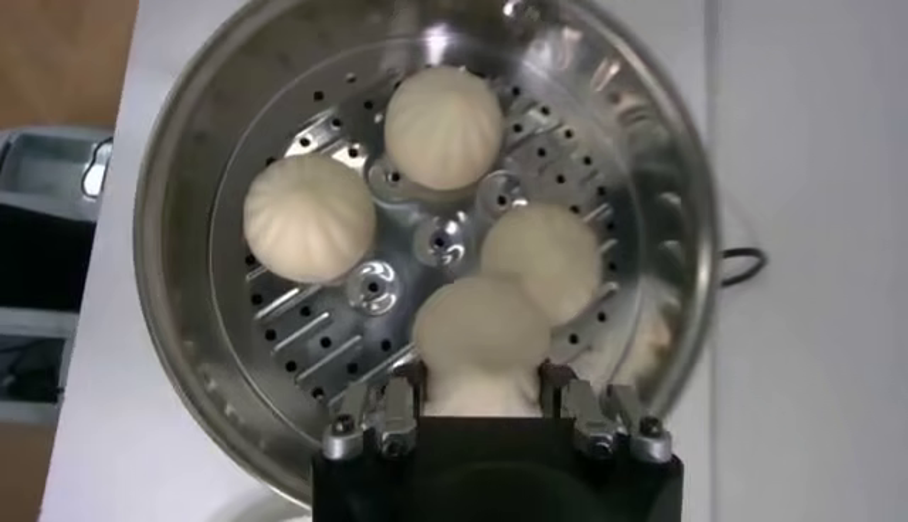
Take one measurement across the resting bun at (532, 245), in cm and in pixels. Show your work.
Actual size ≈ 7.4 cm
Opposite edges: (498, 218), (596, 296)
Size in pixels = √((596 − 498)² + (296 − 218)²) = 125 px
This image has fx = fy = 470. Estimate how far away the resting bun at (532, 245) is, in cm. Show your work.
Distance from the camera = focal length × actual size / size in pixels = 470 × 7.4 / 125 = 27.8 cm
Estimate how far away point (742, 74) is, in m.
0.512
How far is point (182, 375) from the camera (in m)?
0.212
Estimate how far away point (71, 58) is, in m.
1.152
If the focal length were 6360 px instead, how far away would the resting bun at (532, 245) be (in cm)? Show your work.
Distance from the camera = focal length × actual size / size in pixels = 6360 × 7.4 / 125 = 376.5 cm
